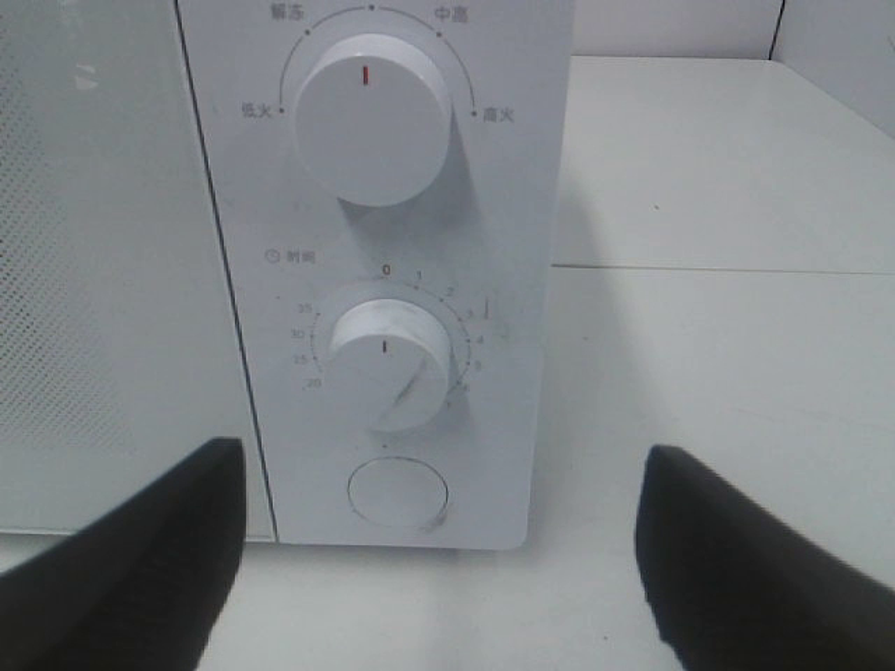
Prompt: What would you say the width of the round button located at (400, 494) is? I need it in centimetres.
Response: I'd put it at 3.5 centimetres.

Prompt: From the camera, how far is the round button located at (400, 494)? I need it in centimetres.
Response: Depth: 24.7 centimetres.

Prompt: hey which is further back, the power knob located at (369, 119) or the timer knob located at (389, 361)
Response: It's the timer knob.

